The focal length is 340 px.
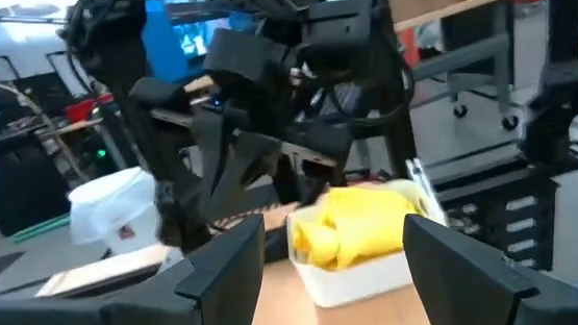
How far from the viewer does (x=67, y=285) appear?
0.68 m

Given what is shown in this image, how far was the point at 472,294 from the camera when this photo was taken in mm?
70

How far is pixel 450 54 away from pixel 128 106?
2.70 metres

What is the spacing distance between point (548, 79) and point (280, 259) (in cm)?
49.9

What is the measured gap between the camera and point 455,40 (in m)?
2.75

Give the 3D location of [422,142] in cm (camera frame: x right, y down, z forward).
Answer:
(116.0, -17.5, 287.8)

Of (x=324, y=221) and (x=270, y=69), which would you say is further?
(x=324, y=221)

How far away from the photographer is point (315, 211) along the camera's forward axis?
0.49 m

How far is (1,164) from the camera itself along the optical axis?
12.579 feet

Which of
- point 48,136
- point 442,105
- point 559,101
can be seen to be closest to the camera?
point 559,101

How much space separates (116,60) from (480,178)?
577mm

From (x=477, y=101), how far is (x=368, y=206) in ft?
11.57

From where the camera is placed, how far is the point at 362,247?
1.292 ft

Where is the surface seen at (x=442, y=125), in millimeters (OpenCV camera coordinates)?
(1428, -344, 3078)

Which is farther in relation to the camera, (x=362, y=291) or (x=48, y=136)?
(x=48, y=136)

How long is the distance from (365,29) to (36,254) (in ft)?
13.27

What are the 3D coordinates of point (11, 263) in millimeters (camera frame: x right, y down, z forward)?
(-2634, 961, 3301)

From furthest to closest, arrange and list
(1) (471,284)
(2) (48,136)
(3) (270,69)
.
(2) (48,136)
(3) (270,69)
(1) (471,284)

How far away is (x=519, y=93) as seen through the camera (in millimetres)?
3010

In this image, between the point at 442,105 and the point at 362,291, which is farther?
the point at 442,105

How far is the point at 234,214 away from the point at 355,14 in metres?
0.19

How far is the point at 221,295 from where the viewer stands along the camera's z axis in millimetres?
68

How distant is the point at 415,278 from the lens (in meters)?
0.10
